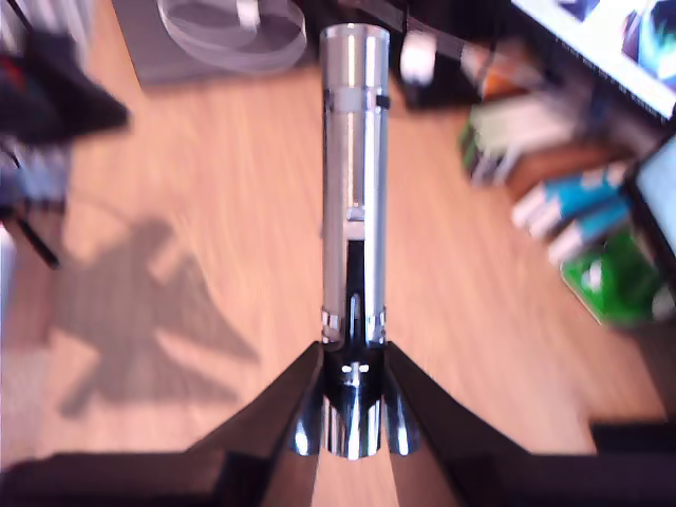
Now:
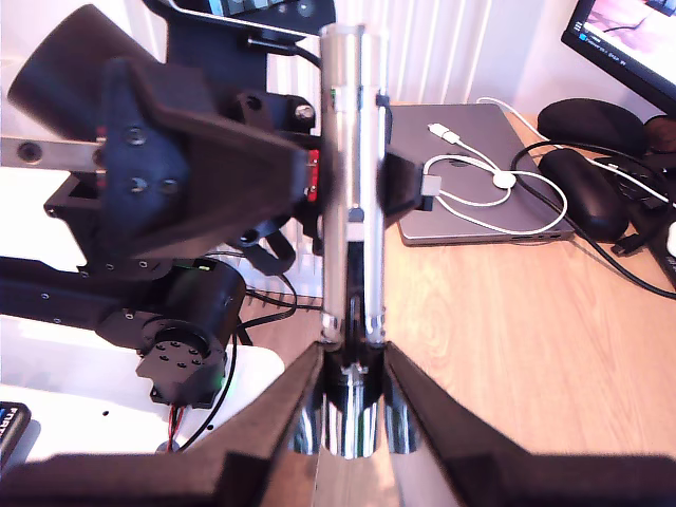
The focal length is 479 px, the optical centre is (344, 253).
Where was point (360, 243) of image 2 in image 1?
moved
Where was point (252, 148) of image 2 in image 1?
moved
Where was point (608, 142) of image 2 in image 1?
out of view
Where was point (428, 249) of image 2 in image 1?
[173, 97]
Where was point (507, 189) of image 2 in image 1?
[254, 30]
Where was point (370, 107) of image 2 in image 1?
moved
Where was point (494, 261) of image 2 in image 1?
[243, 102]
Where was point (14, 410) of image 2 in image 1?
out of view
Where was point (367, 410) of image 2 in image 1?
moved
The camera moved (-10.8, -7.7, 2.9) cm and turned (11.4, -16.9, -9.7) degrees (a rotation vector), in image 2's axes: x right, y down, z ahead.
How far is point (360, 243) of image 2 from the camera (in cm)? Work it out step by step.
In image 1: it moved, so can't triangulate
Estimated depth ≈ 12.5 cm
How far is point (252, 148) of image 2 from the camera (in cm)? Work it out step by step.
In image 1: it moved, so can't triangulate
Estimated depth ≈ 12.8 cm
